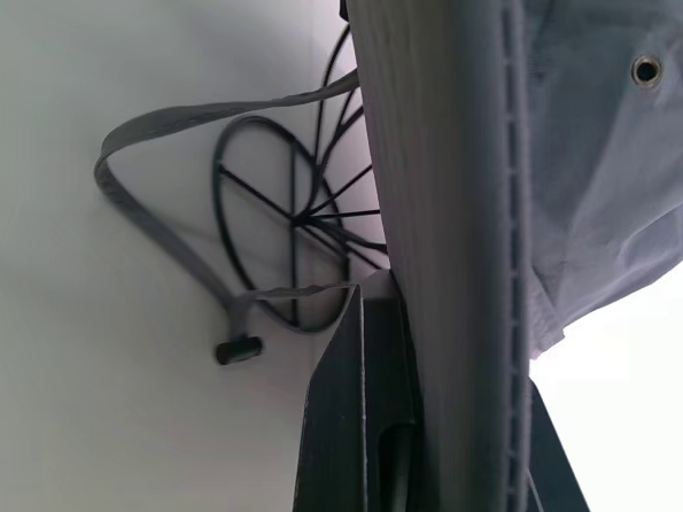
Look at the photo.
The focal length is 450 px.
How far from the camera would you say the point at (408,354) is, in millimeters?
67 millimeters
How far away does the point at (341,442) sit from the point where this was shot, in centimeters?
5.9 centimeters
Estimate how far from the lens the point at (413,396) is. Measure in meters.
0.063 meters
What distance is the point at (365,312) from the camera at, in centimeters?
7.2 centimeters
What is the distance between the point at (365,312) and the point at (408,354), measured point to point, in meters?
0.010 meters
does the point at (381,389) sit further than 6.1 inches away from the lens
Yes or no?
no
